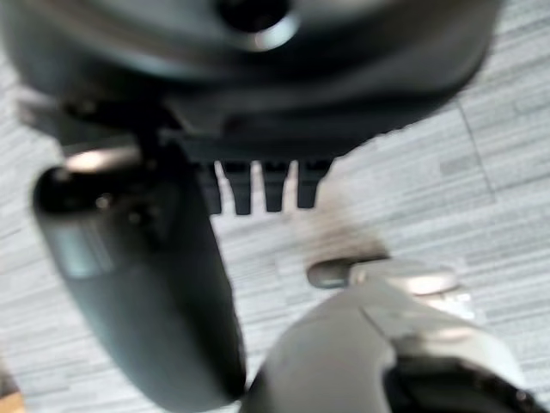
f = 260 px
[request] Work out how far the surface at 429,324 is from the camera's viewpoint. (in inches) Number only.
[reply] 3.9
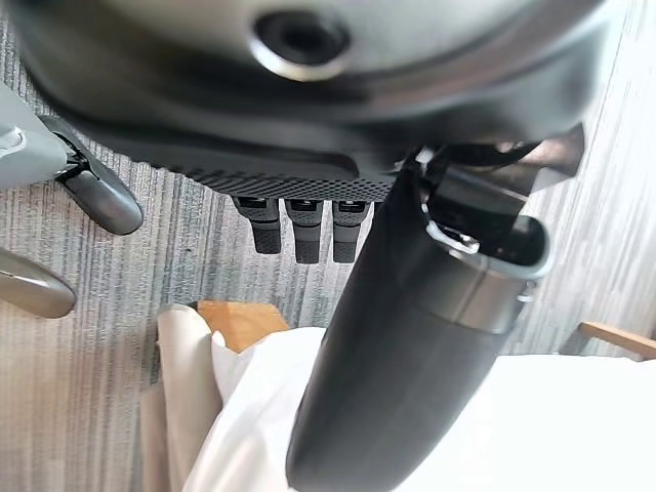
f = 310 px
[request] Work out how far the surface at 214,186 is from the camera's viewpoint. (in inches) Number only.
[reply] 3.4
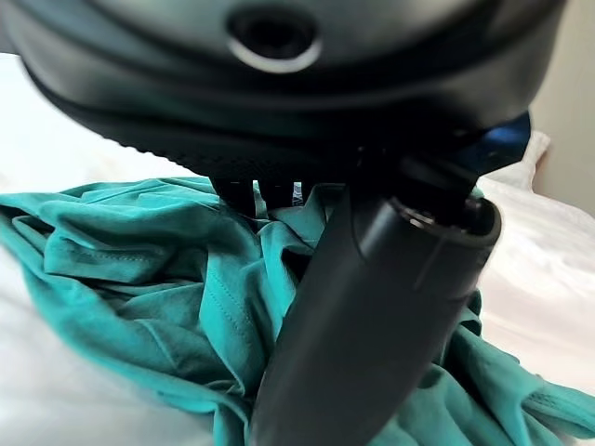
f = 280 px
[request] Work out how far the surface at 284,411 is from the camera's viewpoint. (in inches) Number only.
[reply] 3.1
